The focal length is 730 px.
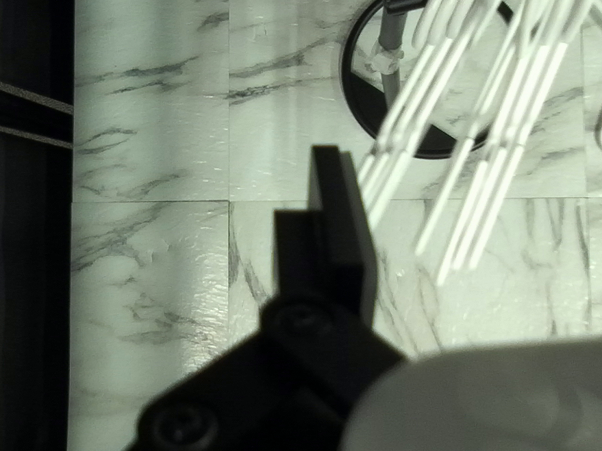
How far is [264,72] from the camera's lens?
27.14 inches

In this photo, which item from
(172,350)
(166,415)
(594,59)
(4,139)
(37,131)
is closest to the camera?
(166,415)

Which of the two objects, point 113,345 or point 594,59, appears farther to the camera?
point 113,345

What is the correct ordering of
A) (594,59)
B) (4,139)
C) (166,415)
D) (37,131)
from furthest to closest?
(37,131) → (4,139) → (594,59) → (166,415)

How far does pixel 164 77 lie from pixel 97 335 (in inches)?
9.96

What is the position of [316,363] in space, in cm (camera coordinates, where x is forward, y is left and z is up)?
(10.2, -0.2, -1.8)

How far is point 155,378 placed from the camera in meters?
0.697

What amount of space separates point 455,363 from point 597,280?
0.601 meters

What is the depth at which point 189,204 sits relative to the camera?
2.286 feet

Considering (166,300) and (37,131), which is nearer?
(166,300)

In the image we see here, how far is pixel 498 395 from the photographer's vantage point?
8.0 centimetres

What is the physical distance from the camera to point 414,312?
66.5 cm

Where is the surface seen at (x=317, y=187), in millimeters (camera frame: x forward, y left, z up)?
(132, -3, 7)

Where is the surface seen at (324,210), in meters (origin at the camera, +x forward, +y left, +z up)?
(0.126, -0.004, 0.003)

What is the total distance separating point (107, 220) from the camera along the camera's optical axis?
2.323 feet

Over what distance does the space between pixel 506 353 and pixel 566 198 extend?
1.954ft

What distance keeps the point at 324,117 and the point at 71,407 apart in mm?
361

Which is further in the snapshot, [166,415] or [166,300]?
[166,300]

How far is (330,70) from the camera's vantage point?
2.231ft

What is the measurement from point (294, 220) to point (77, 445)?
2.099 feet

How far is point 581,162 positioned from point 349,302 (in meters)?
0.579

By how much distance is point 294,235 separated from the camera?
0.133m

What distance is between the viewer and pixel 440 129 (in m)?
0.661
